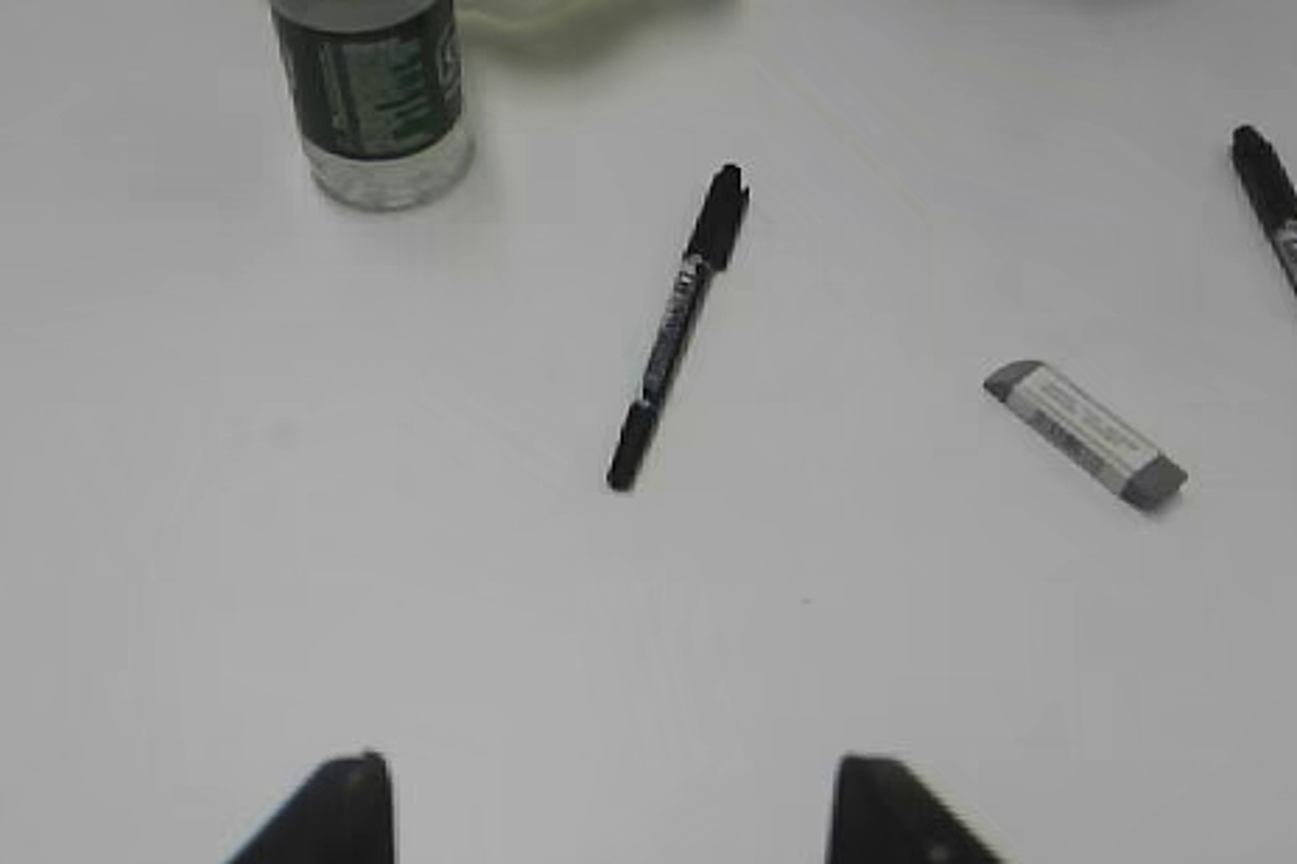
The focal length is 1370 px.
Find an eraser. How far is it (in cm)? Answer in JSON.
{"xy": [1085, 429], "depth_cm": 41.8}
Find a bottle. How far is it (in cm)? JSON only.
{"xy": [367, 60], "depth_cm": 43.4}
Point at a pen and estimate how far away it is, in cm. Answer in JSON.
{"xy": [677, 322], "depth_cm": 44.7}
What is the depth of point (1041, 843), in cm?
35.5
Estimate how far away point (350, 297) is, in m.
0.467
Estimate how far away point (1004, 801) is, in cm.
36.1
